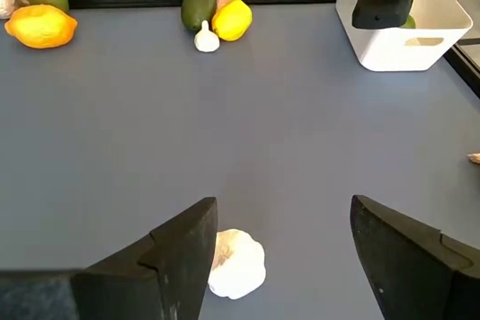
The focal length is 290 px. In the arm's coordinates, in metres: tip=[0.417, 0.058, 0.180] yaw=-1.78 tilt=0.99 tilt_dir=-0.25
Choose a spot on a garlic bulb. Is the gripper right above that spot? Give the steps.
Garlic bulb: at (238, 266)
Spot straight below the gripper: (251, 307)
Gap right in the image ~ -0.013 m
Gap up in the image ~ 0.024 m
Image right, in the arm's axes = (cos(yaw), sin(yaw)) = (cos(-1.78), sin(-1.78)) = (-0.208, -0.978)
Image up, in the arm's axes = (-sin(yaw), cos(yaw)) = (0.978, -0.208)
Move = gap right * image right + gap up * image up = -0.013 * (-0.208, -0.978) + 0.024 * (0.978, -0.208) = (0.026, 0.008) m
New position = tip + move = (0.417, 0.058) + (0.026, 0.008) = (0.443, 0.066) m
Length of the move = sqrt(0.026**2 + 0.008**2) = 0.027 m
Lined up (within 0.02 m)? 0.027 >= 0.02, so no
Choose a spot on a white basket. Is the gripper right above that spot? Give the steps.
White basket: at (392, 48)
Spot straight below the gripper: (251, 307)
Gap right in the image ~ 0.201 m
Gap up in the image ~ 0.339 m
Image right, in the arm's axes = (cos(yaw), sin(yaw)) = (cos(-1.78), sin(-1.78)) = (-0.208, -0.978)
Image up, in the arm's axes = (-sin(yaw), cos(yaw)) = (0.978, -0.208)
Move = gap right * image right + gap up * image up = 0.201 * (-0.208, -0.978) + 0.339 * (0.978, -0.208) = (0.290, -0.267) m
New position = tip + move = (0.417, 0.058) + (0.290, -0.267) = (0.707, -0.209) m
Length of the move = sqrt(0.290**2 + (-0.267)**2) = 0.394 m
Lined up (within 0.02 m)? 0.394 >= 0.02, so no
